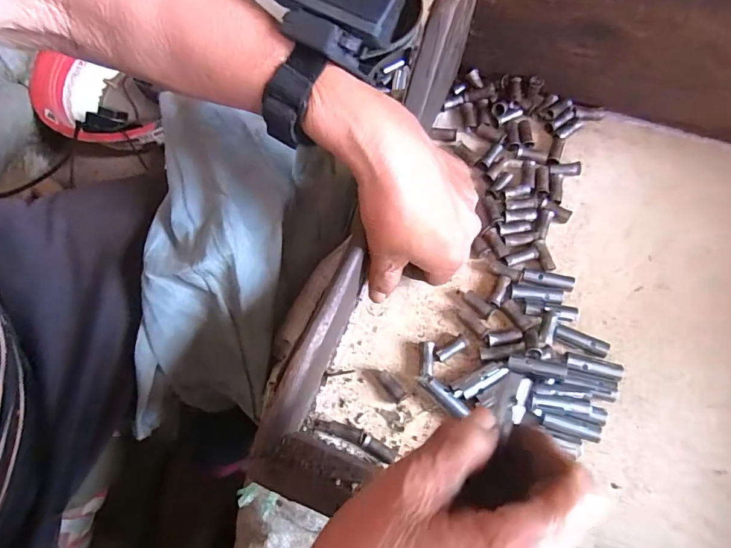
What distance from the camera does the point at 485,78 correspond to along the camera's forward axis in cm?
41.9

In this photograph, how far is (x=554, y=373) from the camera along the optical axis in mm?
311

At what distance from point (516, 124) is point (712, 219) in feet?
0.555

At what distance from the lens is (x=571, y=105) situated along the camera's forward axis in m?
0.404

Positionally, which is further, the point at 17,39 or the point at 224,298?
the point at 224,298

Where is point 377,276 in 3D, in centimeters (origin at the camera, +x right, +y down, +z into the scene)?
(0.8, 0.1, 31.1)

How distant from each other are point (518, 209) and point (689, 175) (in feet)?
0.472

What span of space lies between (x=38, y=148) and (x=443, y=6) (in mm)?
900

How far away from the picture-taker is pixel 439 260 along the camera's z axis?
28.7 cm

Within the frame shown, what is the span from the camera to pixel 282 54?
23.8cm

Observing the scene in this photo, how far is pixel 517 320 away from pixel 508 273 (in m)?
0.037

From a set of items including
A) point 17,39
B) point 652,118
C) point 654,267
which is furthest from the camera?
point 652,118

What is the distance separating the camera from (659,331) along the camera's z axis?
341 mm

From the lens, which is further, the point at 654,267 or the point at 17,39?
the point at 654,267

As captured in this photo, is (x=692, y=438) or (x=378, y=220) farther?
(x=692, y=438)

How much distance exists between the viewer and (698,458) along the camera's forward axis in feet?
1.003

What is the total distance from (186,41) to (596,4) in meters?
0.284

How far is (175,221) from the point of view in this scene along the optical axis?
0.332 m

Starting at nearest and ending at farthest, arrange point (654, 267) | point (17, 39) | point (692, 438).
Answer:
point (17, 39) → point (692, 438) → point (654, 267)

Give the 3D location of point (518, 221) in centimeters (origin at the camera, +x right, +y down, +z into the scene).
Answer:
(12.2, -4.2, 37.0)

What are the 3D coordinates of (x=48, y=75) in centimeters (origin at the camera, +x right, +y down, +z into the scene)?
(-62.0, -38.7, 83.8)

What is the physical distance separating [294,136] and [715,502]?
343mm

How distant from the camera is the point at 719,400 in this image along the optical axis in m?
0.321
